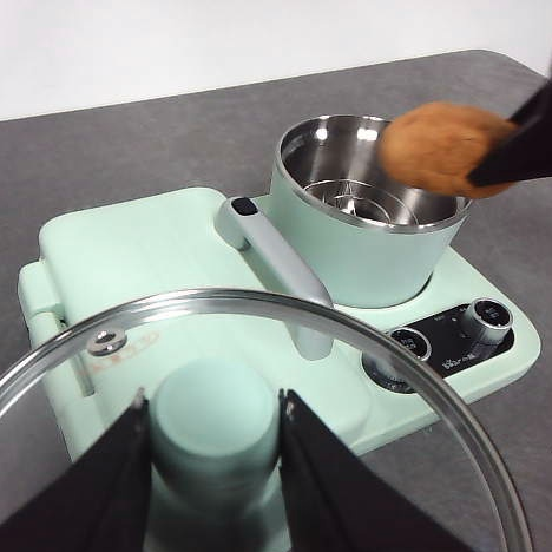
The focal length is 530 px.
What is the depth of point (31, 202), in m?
0.58
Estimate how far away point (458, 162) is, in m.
0.32
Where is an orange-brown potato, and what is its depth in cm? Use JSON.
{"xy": [433, 144], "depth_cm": 31.6}
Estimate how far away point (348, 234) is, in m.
0.38
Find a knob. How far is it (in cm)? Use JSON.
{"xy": [485, 321], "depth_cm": 41.7}
